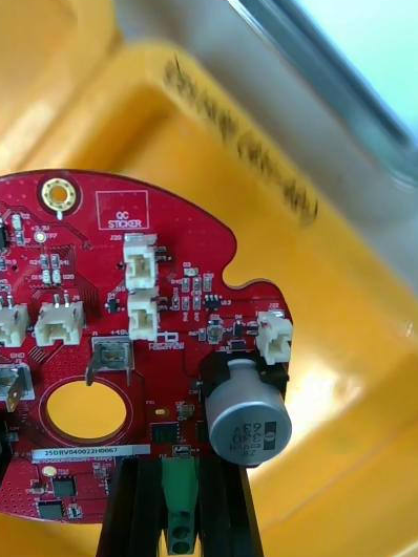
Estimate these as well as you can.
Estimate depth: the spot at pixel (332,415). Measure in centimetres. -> 29.1cm
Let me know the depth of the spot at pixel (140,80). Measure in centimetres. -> 15.8cm
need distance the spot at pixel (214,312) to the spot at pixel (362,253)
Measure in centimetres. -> 11.7cm
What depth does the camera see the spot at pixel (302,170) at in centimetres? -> 23.8cm
